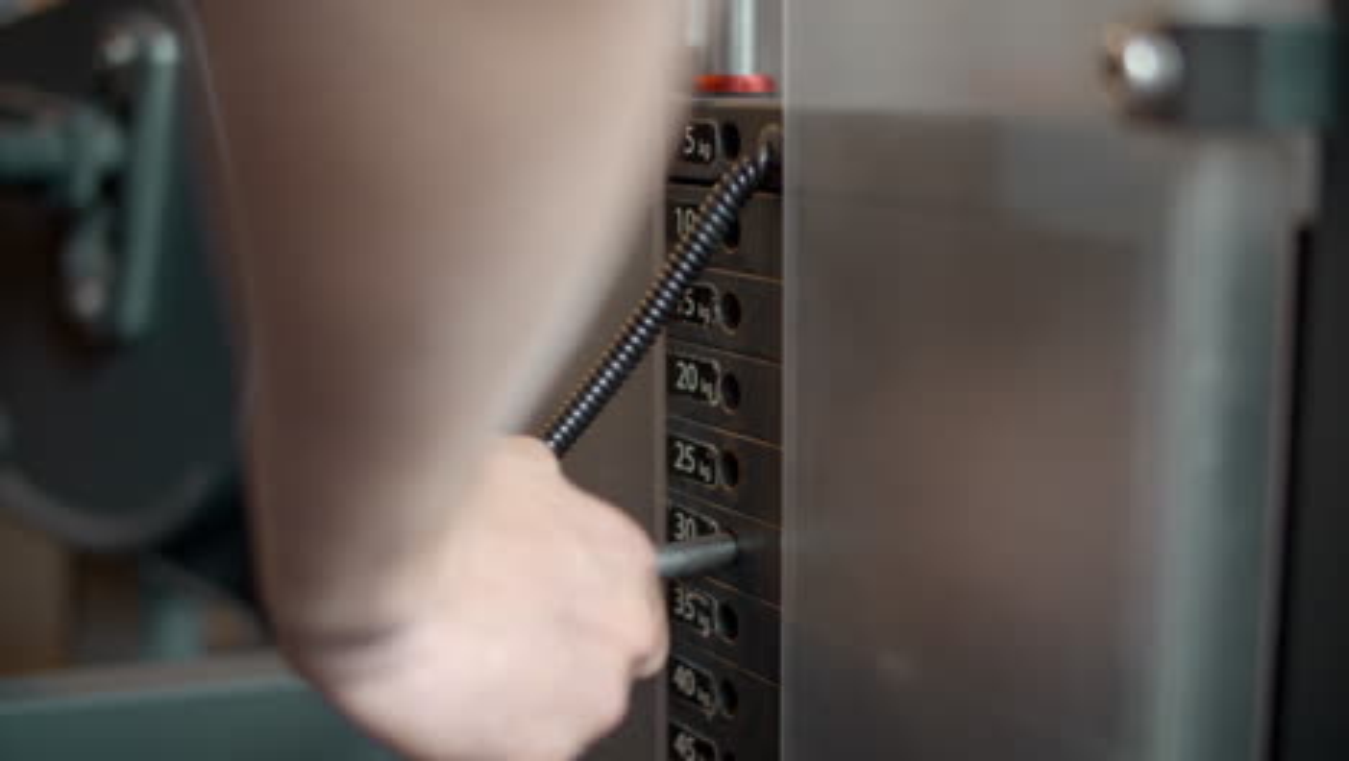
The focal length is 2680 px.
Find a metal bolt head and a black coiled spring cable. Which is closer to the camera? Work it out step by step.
Metal bolt head: at (1142, 64), depth ~ 69.0 cm
Black coiled spring cable: at (664, 292), depth ~ 93.1 cm
Comparison: 69.0 < 93.1
Closer to the camera: metal bolt head
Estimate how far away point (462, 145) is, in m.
0.59
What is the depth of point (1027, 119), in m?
0.74
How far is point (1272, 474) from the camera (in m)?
0.72
